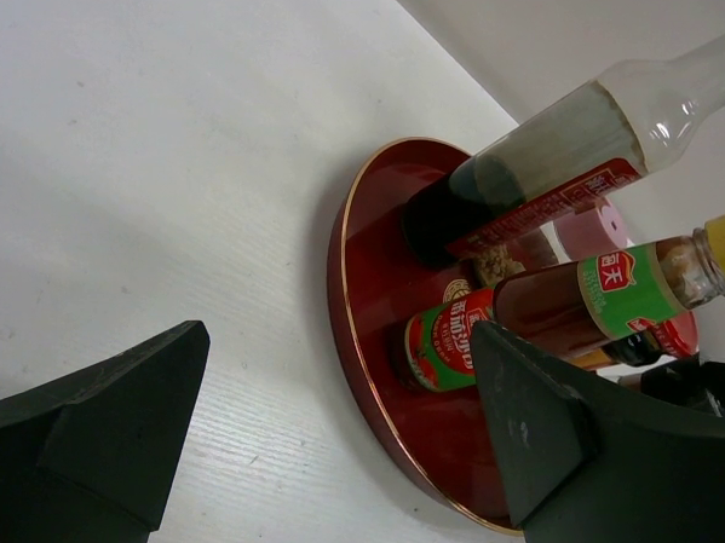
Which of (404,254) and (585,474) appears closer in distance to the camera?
(585,474)

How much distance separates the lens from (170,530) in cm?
18.8

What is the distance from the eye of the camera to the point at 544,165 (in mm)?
279

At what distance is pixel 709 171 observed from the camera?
2.131ft

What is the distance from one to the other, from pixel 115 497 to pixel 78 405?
25 millimetres

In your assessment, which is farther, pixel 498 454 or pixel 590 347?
pixel 590 347

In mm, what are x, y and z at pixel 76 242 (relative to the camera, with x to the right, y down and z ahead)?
(-127, -13, 206)

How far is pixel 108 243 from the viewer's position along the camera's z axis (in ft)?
0.70

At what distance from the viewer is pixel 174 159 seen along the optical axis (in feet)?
0.83

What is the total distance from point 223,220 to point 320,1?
254 millimetres

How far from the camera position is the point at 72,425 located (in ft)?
0.26

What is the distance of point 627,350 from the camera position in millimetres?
280

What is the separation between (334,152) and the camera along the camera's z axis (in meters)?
0.35

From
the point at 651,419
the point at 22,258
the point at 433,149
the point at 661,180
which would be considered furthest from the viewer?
the point at 661,180

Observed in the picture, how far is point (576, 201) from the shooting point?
284 millimetres

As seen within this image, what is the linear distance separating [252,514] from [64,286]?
13.1cm

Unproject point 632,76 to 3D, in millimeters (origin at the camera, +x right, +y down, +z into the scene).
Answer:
(142, -103, 251)

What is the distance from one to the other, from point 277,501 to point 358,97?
0.31 m

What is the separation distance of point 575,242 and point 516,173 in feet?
0.30

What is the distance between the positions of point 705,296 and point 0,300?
0.937 feet

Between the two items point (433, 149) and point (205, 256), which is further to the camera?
point (433, 149)

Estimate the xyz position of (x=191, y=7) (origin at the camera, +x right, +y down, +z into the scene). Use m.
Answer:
(-0.111, -0.172, 0.304)

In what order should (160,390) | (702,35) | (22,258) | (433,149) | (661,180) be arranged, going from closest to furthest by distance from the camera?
(160,390) < (22,258) < (433,149) < (702,35) < (661,180)
